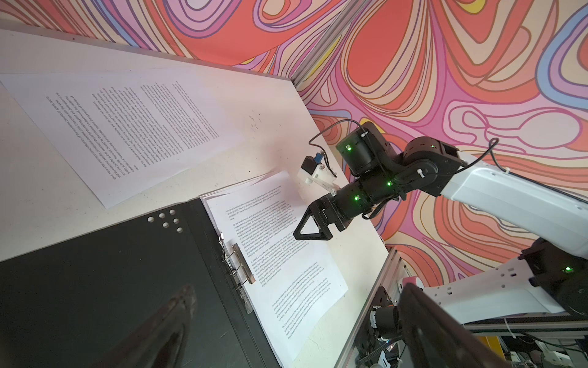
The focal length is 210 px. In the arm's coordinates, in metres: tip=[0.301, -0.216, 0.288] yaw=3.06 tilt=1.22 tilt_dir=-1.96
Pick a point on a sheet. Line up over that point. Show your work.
Sheet: pixel (131, 125)
Going straight down, the gripper lands at: (158, 331)
Gap right in the image ≈ -0.137 m
Gap up in the image ≈ 0.272 m
Image right, in the arm's axes = (cos(yaw), sin(yaw)) = (cos(3.06), sin(3.06)) = (-0.997, 0.082)
Image up, in the arm's axes = (-sin(yaw), cos(yaw)) = (-0.082, -0.997)
Move = gap right × image right + gap up × image up = -0.137 × (-0.997, 0.082) + 0.272 × (-0.082, -0.997) = (0.114, -0.282) m
Goal = tip + move = (0.301, -0.216) + (0.114, -0.282) = (0.415, -0.498) m
Length of the move = √(0.114² + (-0.282)²) = 0.304 m
Lined up before the move (within 0.02 m)? 0.304 ≥ 0.02, so no
